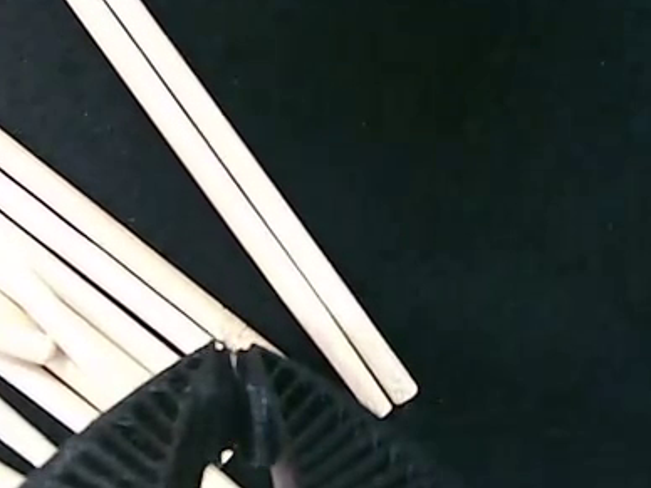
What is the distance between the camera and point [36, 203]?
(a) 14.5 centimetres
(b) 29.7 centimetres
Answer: (a) 14.5 centimetres
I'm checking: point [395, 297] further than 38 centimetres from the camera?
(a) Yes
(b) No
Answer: (b) No
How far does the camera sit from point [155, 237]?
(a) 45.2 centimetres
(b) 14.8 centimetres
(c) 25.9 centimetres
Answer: (b) 14.8 centimetres
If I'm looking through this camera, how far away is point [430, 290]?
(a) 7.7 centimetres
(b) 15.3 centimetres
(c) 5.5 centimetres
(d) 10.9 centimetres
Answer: (b) 15.3 centimetres
